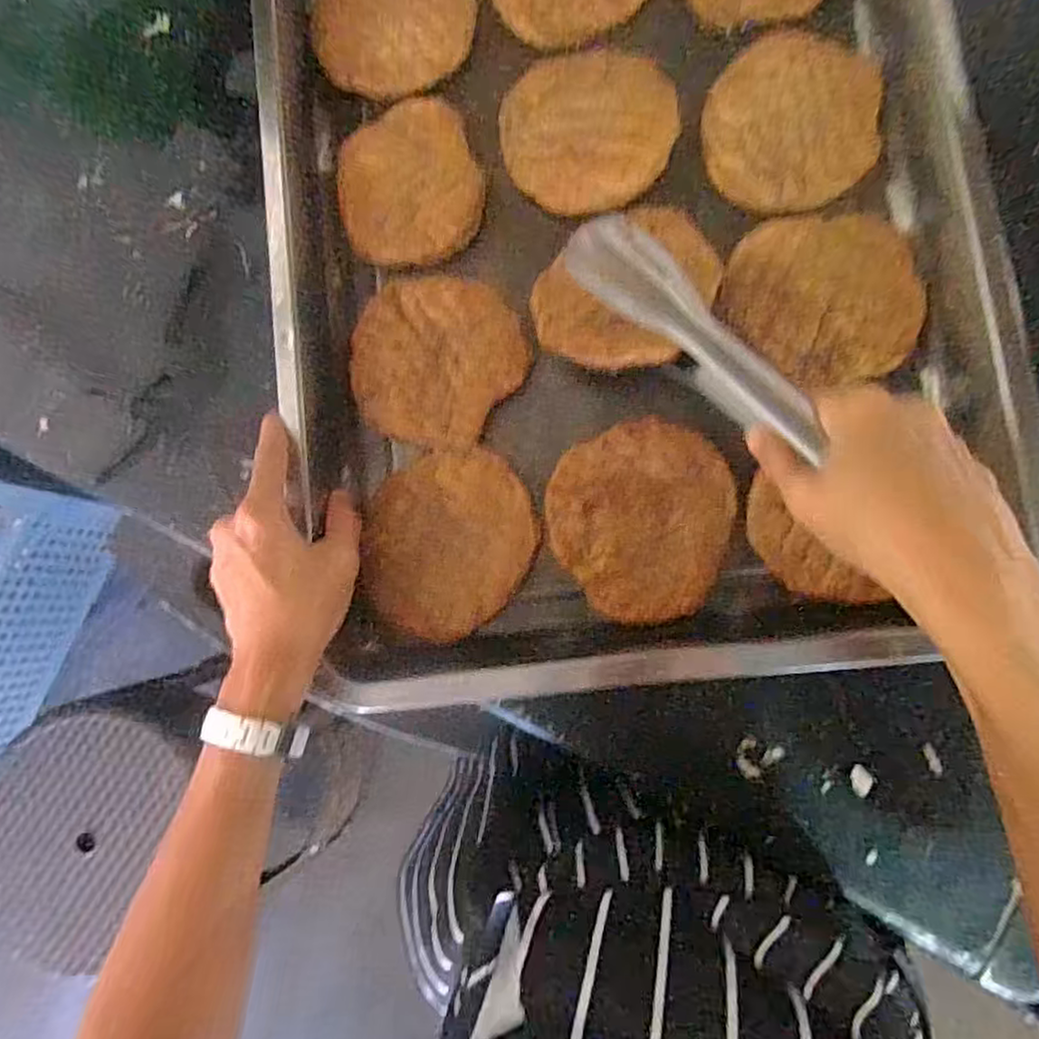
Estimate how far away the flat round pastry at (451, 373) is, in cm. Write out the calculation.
Edge pixels: (350, 359), (532, 359)
Real size ≈ 11.0 cm
Size in pixels = 532 − 350 = 182 px
Focal length ≈ 680 px
Depth = focal length × real size / size in pixels = 680 × 11.0 / 182 = 41.1 cm
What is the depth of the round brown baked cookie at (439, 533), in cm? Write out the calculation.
Edge pixels: (446, 450), (446, 644)
Real size ≈ 11.3 cm
Size in pixels = 644 − 450 = 194 px
Depth = focal length × real size / size in pixels = 680 × 11.3 / 194 = 39.6 cm
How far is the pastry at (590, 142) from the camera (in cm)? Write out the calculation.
Edge pixels: (499, 132), (680, 132)
Real size ≈ 10.9 cm
Size in pixels = 680 − 499 = 181 px
Depth = focal length × real size / size in pixels = 680 × 10.9 / 181 = 41.0 cm
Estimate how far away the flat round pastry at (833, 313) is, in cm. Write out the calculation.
Edge pixels: (715, 302), (927, 301)
Real size ≈ 11.9 cm
Size in pixels = √((927 − 715)² + (302 − 301)²) = 212 px
Depth = focal length × real size / size in pixels = 680 × 11.9 / 212 = 38.2 cm
